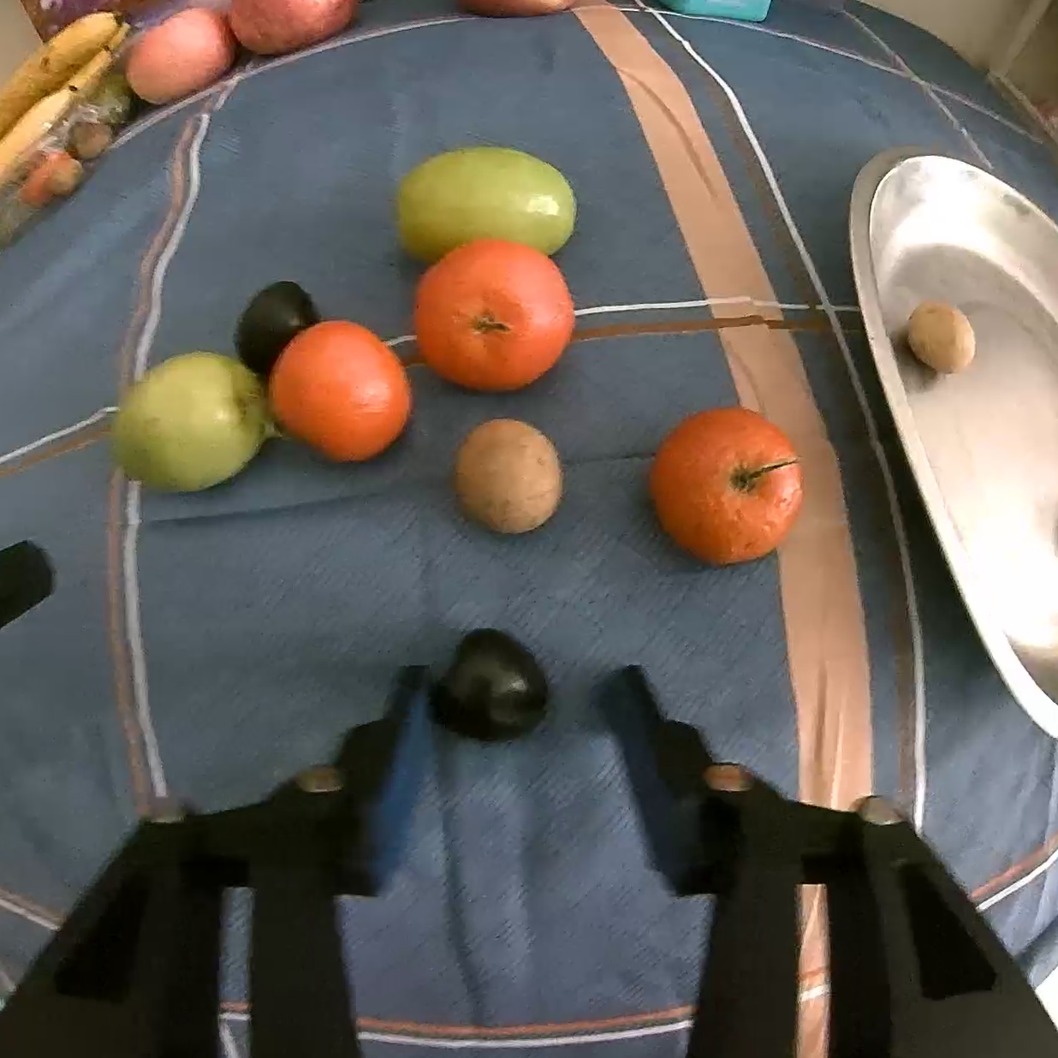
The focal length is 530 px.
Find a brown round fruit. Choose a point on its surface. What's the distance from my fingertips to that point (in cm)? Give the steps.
Where the fingertips would meet: at (522, 690), depth: about 12.9 cm
Brown round fruit: at (508, 475), depth: about 10.7 cm
Forward = object depth - fingertip depth = 10.7 - 12.9 = -2.2 cm
Right of the fingertips: about -0.3 cm
Down from the fingertips: about -5.1 cm
Distance = sqrt(forward^2 + right^2 + down^2) = sqrt((-2.2)^2 + (-0.3)^2 + (-5.1)^2) = 5.6 cm
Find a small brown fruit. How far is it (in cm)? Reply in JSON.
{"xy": [942, 335], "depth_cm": 10.4}
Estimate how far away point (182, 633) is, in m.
0.12
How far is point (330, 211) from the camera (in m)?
0.14
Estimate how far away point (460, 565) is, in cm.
12.3
